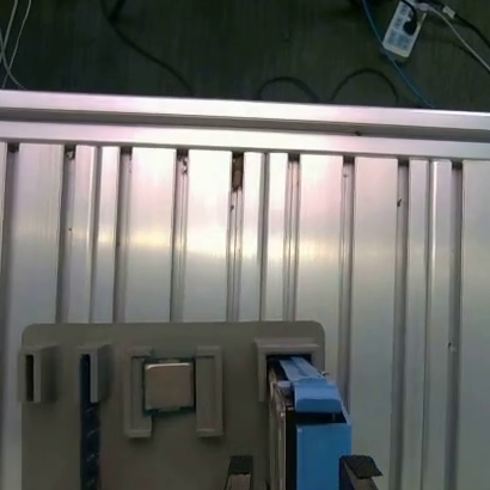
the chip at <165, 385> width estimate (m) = 0.032
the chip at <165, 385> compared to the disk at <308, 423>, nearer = disk
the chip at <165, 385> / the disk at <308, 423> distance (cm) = 16.1
